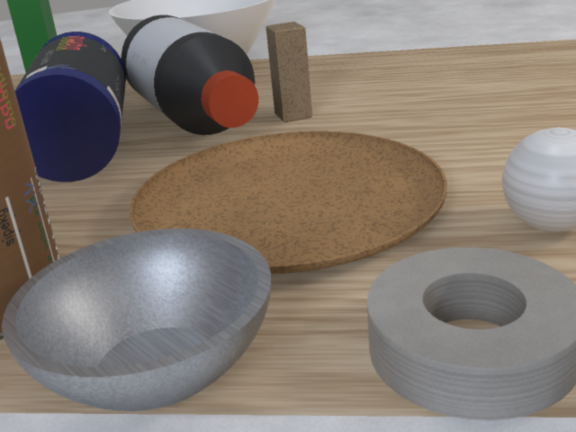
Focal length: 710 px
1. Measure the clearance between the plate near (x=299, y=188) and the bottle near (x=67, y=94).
1.4 inches
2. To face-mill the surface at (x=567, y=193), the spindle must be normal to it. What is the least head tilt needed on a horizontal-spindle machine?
12 degrees
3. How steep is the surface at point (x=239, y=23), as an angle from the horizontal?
59 degrees
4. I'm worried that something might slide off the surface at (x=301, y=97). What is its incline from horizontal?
90 degrees
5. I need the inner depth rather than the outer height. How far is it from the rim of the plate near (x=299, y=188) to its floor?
0.3 inches
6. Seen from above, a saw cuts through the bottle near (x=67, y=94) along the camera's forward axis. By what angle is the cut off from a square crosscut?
80 degrees
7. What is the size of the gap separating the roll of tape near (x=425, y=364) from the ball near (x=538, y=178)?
1.5 inches
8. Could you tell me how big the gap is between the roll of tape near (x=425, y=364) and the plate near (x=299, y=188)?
1.0 inches
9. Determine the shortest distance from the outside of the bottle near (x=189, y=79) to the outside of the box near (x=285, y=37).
0.5 inches
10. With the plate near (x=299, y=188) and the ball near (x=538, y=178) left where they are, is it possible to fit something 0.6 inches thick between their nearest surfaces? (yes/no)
yes
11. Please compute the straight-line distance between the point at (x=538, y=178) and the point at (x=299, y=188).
4.7 inches
